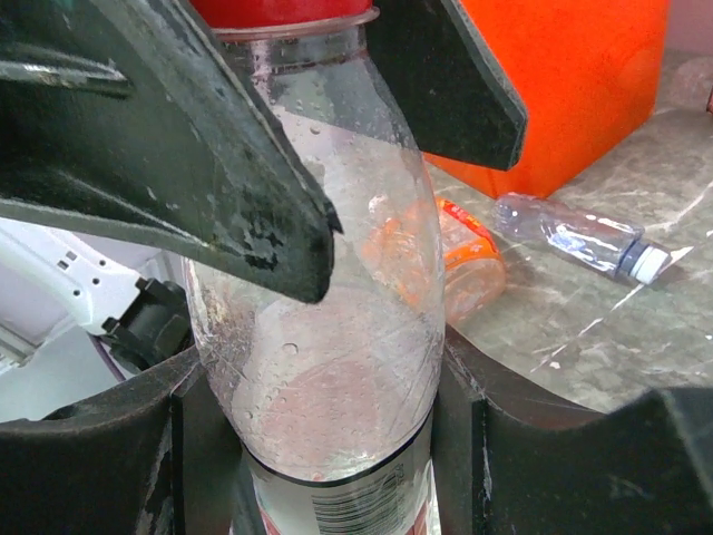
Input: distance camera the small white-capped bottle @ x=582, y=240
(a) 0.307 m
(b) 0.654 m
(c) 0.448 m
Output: c
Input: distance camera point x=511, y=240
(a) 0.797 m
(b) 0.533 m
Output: b
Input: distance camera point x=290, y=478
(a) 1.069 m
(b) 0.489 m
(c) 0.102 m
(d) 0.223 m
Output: c
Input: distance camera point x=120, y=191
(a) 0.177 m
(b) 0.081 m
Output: b
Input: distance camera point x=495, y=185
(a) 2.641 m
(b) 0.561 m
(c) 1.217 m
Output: b
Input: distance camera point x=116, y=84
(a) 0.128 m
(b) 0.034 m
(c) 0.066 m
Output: c
